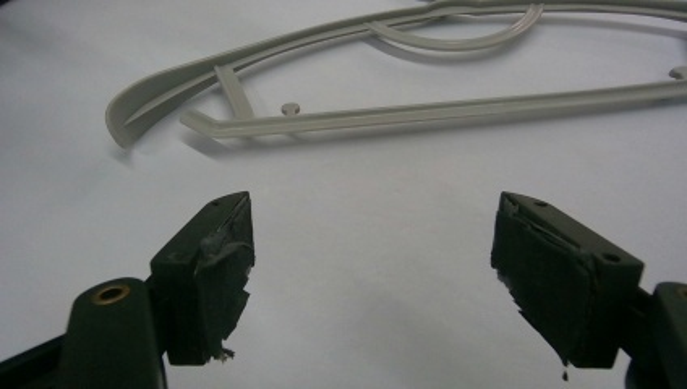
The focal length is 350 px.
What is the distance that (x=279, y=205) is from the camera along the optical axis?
0.588ft

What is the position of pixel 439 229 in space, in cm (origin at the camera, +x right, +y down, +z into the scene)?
(4.7, 1.7, 17.2)

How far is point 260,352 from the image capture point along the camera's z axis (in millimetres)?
145

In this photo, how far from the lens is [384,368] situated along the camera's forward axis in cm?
14.2

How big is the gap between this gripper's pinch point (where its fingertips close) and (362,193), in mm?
70

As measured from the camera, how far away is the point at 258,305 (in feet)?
0.507

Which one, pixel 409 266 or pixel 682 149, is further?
pixel 682 149

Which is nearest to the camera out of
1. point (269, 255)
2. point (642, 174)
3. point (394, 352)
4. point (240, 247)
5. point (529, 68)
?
point (240, 247)

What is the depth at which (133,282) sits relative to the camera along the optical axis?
0.218ft

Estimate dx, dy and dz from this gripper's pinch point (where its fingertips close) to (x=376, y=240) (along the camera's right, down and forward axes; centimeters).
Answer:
(0.7, 1.6, 5.7)

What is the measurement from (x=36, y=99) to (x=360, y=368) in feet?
0.814

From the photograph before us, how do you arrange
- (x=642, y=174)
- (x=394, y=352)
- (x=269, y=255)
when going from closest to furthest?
(x=394, y=352) → (x=269, y=255) → (x=642, y=174)

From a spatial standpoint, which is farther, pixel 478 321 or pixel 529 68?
pixel 529 68

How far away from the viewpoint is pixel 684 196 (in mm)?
180

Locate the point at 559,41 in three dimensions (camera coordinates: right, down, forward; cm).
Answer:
(14.9, -10.5, 24.0)

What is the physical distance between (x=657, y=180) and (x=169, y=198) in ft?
0.840

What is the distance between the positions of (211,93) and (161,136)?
4.1cm

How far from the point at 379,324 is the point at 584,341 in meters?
0.092

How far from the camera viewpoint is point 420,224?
6.81 inches

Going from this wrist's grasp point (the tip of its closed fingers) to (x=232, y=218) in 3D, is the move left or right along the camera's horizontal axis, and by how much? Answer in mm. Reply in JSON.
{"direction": "left", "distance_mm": 36}

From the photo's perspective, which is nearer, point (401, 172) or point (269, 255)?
point (269, 255)

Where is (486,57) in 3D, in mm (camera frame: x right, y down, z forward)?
(95, -91, 232)

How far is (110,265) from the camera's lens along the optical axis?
16.4 centimetres

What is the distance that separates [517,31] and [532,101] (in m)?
0.063

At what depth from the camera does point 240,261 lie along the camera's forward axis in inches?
3.41

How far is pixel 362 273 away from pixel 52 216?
0.520 ft

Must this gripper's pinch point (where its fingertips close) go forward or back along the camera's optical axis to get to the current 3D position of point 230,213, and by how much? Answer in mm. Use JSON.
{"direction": "back", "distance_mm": 26}
